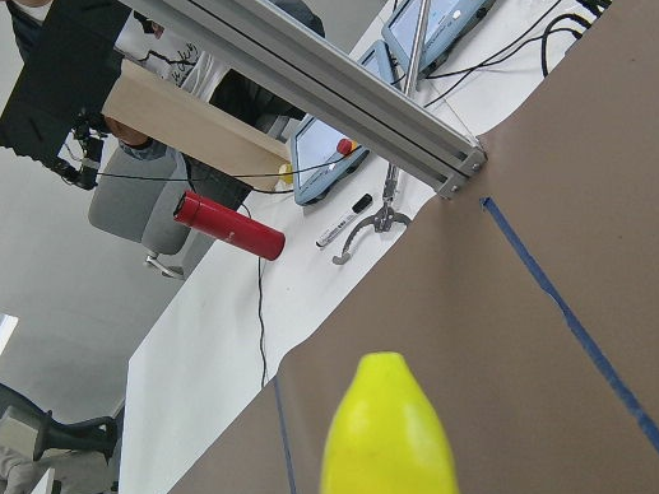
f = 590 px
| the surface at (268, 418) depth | 32.0 inches |
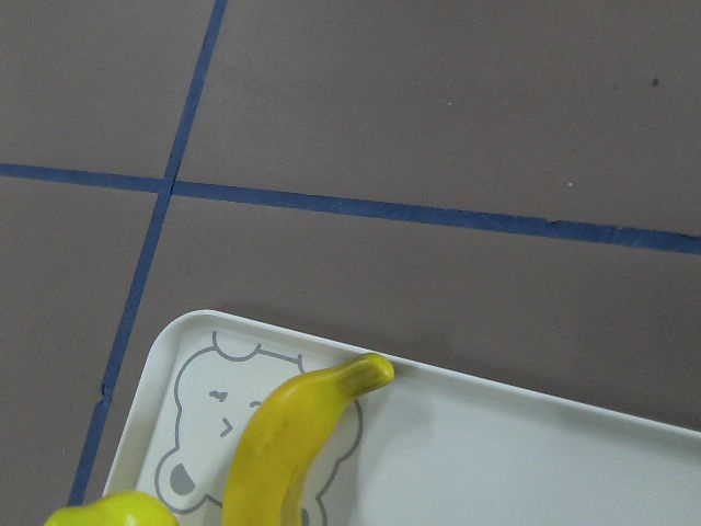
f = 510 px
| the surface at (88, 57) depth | 15.2 inches |
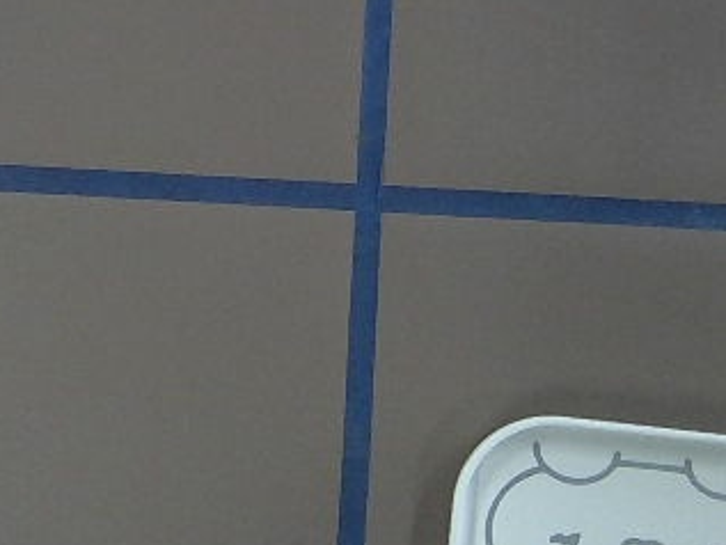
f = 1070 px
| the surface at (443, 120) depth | 15.7 inches |
